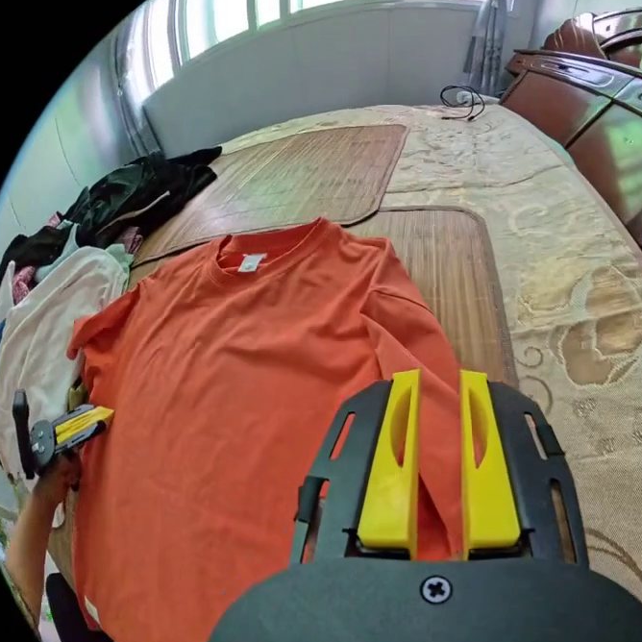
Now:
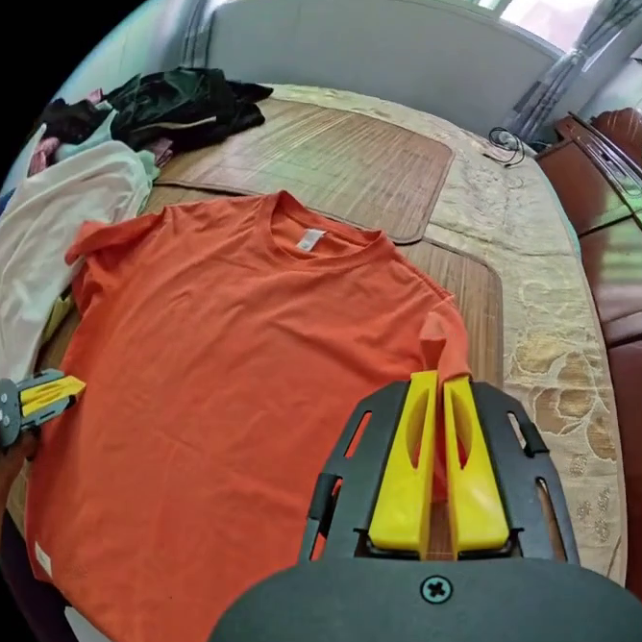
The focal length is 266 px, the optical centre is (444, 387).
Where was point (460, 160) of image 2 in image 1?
[417, 131]
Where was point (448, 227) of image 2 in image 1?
[408, 189]
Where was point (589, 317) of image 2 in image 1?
[606, 220]
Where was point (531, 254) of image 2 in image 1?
[515, 182]
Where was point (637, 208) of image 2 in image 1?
[614, 92]
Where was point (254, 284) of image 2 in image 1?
[208, 319]
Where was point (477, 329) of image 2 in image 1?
[460, 278]
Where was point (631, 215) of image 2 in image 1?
[612, 102]
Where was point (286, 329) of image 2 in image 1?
[237, 349]
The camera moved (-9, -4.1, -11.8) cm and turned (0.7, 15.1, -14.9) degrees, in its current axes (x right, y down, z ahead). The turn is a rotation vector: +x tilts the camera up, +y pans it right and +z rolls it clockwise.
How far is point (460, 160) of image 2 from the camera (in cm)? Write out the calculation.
In image 1: (417, 131)
Lens distortion: too large to triangulate
Depth by eye ≈ 71.5 cm
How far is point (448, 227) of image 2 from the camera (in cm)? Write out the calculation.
In image 1: (408, 189)
Lens distortion: too large to triangulate
Depth by eye ≈ 53.9 cm
